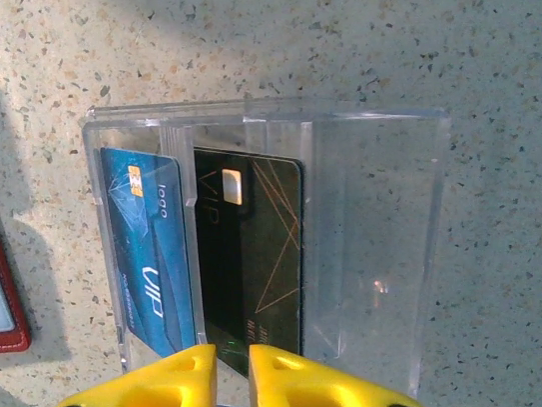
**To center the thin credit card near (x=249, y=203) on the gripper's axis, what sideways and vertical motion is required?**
Move the gripper 0.2 in right and 0.9 in up.

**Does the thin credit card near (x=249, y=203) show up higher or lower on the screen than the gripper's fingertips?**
The thin credit card near (x=249, y=203) is higher in the photo.

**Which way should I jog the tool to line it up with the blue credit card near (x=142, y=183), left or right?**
left

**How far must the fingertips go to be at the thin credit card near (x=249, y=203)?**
Around 2.0 in, I'd say.

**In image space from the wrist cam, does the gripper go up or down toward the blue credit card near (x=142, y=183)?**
It's up.

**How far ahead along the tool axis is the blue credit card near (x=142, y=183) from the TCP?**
Around 2.4 in to go.

